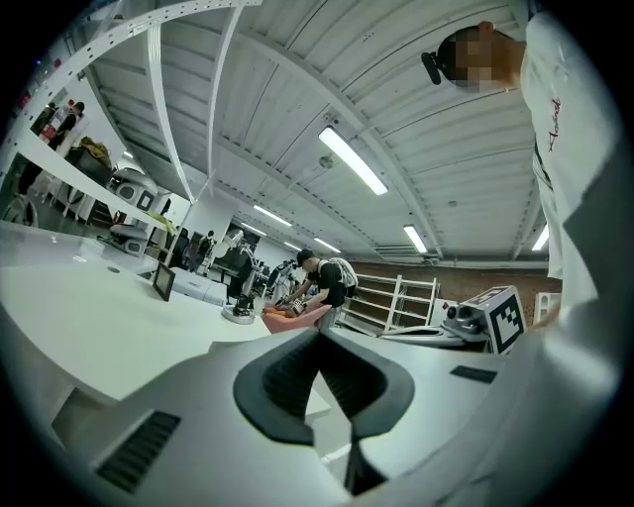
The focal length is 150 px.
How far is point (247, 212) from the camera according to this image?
4633mm

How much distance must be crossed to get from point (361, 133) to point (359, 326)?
16.012ft

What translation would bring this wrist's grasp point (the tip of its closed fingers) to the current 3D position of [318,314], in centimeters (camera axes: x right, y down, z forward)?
(2.1, 63.0, 143.0)

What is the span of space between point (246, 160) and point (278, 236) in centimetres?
265.1

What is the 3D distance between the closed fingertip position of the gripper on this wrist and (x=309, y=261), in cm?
160.4

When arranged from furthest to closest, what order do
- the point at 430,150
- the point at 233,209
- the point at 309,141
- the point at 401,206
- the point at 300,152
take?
the point at 233,209 > the point at 401,206 > the point at 300,152 > the point at 309,141 > the point at 430,150

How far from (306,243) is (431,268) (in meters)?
4.006

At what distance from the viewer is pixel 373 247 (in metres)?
4.571

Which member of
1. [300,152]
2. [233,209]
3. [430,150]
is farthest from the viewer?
[233,209]

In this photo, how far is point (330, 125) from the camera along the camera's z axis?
1303 millimetres

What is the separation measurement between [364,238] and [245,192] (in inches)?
150.57

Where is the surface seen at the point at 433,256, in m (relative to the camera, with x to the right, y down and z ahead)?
(3.247, 0.157, 3.509)

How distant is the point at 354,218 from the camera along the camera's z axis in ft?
12.043

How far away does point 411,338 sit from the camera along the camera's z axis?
142 millimetres

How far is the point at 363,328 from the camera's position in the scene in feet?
14.052

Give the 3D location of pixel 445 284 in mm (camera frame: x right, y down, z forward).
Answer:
(3569, 924, 3317)

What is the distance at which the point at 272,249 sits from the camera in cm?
491.6

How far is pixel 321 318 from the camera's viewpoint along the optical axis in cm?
167.1

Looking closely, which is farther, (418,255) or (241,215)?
(241,215)

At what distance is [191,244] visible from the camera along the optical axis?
3944mm

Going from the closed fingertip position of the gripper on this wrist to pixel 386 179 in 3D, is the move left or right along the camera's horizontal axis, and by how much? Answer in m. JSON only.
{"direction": "right", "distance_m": 1.135}

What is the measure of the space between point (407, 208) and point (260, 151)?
2978 millimetres

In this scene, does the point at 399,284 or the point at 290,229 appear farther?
the point at 290,229

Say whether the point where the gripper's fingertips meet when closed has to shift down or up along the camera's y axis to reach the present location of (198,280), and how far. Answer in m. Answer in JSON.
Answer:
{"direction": "down", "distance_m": 0.242}

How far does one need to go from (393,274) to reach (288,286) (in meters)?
3.424

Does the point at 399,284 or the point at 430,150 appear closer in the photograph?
the point at 430,150

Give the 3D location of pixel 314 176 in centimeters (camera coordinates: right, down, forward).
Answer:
(-2.5, -141.3, 265.1)
